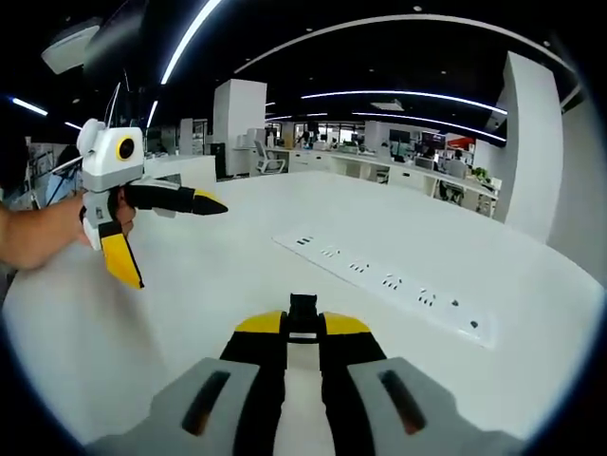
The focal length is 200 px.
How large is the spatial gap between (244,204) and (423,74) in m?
4.06

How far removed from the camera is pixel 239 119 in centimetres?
400.7

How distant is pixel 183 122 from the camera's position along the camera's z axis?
4.35m

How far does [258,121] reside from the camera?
4310mm

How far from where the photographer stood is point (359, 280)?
0.19 metres

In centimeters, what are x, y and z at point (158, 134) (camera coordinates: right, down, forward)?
(-398.3, -256.5, 407.3)

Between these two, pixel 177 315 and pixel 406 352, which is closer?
pixel 406 352

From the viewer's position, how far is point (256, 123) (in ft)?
14.13

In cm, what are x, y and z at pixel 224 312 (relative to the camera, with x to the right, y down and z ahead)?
(-6.5, 7.1, 14.7)

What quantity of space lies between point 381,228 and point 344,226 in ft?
0.21

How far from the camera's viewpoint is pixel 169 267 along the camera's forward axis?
0.19 metres

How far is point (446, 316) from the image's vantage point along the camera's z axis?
13.7cm

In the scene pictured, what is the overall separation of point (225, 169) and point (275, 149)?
1.92m

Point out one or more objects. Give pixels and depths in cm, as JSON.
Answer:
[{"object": "white table", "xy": [237, 256], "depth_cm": 22.6}]

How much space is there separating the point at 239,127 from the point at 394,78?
3.58 meters

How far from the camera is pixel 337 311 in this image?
157mm

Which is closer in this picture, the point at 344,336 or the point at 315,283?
the point at 344,336

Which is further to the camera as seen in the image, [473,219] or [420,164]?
[420,164]
